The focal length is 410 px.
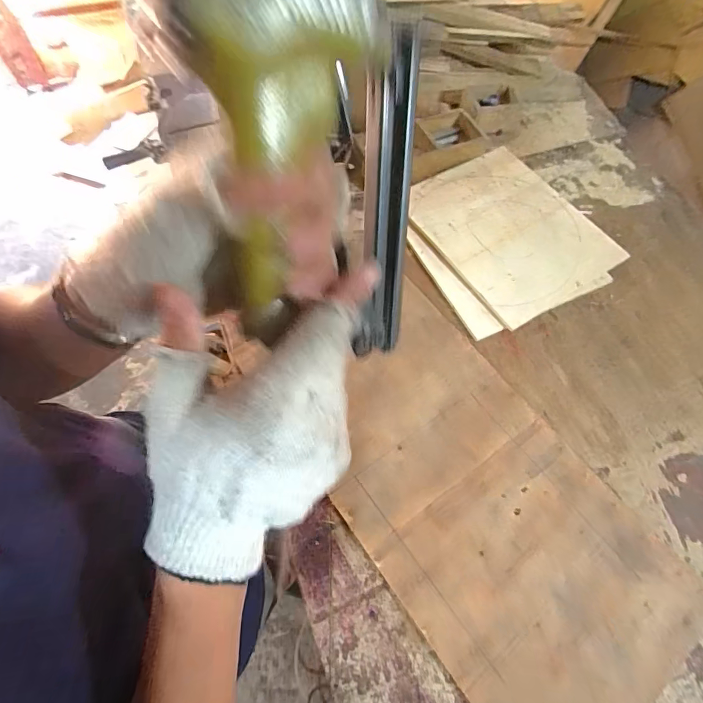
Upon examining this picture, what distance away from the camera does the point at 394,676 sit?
52.1 centimetres

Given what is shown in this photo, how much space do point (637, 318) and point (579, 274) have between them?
0.434 ft

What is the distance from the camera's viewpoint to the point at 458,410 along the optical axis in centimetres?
67.5

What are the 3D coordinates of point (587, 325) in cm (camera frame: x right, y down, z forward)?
(43.8, -4.9, 75.9)

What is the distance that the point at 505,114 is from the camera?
0.923m

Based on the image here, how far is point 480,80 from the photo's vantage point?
983 millimetres

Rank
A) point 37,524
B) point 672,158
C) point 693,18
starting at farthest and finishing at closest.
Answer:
point 672,158 > point 693,18 > point 37,524

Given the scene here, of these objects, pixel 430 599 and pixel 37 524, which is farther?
pixel 430 599

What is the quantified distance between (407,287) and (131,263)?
0.616 m

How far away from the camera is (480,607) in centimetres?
54.7

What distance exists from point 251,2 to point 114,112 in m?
2.164

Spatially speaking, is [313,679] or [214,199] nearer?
[214,199]

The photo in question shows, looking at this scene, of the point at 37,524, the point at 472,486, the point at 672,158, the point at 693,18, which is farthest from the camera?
the point at 672,158

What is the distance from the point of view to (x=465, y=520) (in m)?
0.597

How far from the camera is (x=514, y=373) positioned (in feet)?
2.332

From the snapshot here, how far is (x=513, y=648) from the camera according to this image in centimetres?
53.2

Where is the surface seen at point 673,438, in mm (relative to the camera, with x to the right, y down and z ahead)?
(528, 143, 670)

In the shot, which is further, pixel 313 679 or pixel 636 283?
pixel 313 679

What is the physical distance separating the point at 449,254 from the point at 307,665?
3.652 feet

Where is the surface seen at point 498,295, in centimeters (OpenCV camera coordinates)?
(27.2, -10.3, 75.9)

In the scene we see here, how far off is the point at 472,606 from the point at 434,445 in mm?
219

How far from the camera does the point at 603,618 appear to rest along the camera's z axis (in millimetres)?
545

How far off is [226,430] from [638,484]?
2.290 ft
